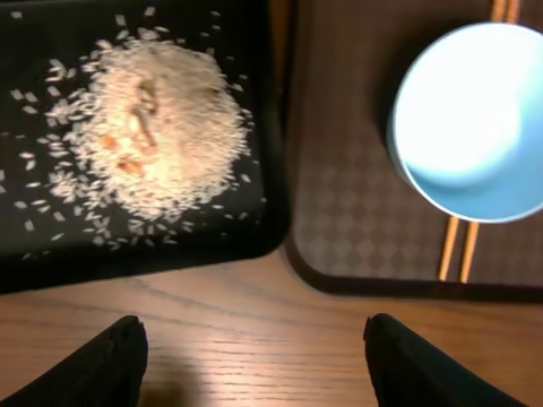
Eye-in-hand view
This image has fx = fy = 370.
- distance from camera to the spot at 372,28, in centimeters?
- 26.6 cm
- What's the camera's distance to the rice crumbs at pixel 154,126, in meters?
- 0.243 m
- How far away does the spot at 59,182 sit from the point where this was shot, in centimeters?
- 23.8 cm
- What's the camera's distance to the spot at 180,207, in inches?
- 9.9 in
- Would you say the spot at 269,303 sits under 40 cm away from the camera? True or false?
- true
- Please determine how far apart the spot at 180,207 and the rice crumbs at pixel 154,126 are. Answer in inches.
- 2.3 in
